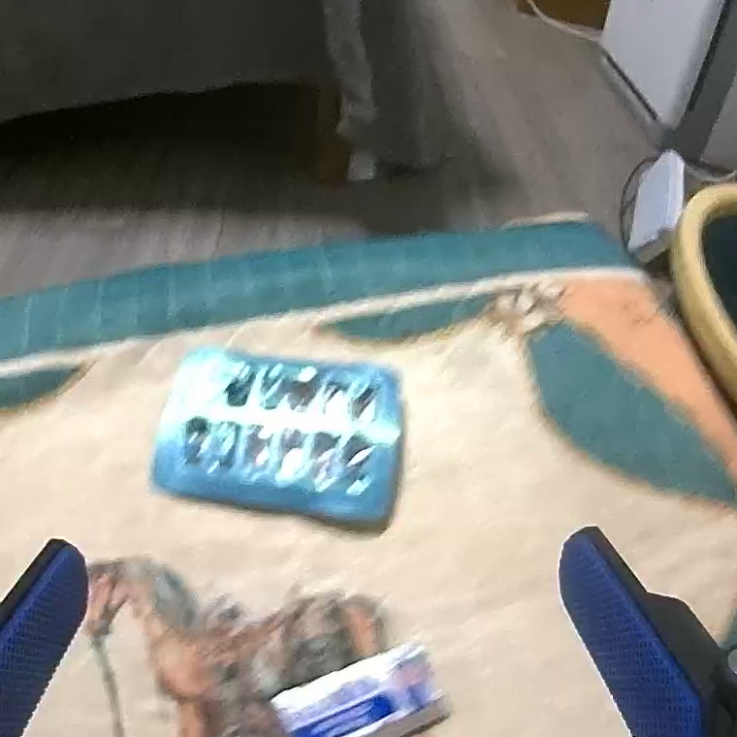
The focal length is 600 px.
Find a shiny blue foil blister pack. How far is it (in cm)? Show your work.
Position in the image: (280, 441)
Edge pixels: (162, 412), (403, 452)
Apparent size = sqrt((403 - 162)^2 + (452 - 412)^2) = 244 px
Actual size: about 10.2 cm
Depth = focal length * actual size / apparent size = 600 * 10.2 / 244 = 25.1 cm
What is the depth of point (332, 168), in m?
0.724
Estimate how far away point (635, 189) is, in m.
0.786
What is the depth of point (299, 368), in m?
0.259
